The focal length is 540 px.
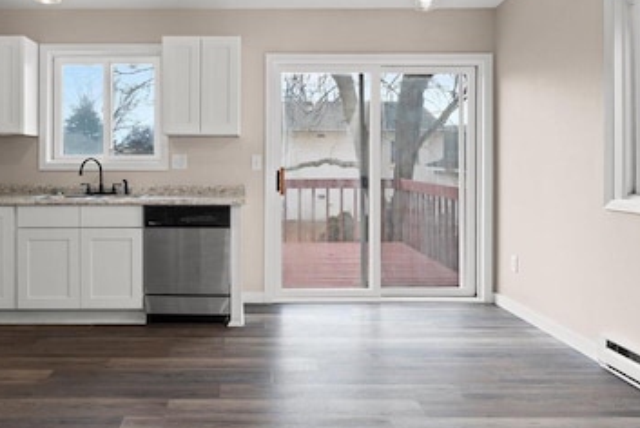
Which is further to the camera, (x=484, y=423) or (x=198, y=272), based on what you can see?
(x=198, y=272)

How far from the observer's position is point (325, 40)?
173 inches

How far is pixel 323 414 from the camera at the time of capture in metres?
2.61

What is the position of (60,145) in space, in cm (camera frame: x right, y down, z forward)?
(-217, -56, 424)

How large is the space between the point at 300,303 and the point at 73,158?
2.22 metres

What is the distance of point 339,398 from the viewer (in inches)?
110

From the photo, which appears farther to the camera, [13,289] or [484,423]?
[13,289]

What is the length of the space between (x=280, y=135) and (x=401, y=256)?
1.44 meters

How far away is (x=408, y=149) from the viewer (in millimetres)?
4639

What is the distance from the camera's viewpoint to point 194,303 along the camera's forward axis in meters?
3.87

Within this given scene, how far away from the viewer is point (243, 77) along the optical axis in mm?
4335

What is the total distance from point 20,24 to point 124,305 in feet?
8.05

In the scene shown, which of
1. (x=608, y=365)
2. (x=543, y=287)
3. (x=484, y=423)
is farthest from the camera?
(x=543, y=287)

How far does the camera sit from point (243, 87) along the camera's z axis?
171 inches

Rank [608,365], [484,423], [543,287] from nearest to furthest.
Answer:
1. [484,423]
2. [608,365]
3. [543,287]

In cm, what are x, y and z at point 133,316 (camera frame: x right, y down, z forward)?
(-137, 74, 386)

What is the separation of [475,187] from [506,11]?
143 centimetres

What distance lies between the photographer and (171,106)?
400cm

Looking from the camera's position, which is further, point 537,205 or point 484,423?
point 537,205

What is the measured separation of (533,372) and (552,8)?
2.34m

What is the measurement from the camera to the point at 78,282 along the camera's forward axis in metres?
3.74

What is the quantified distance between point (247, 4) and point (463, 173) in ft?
7.44

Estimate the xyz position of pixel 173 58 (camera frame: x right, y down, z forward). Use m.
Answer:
(-1.13, -1.19, 3.95)
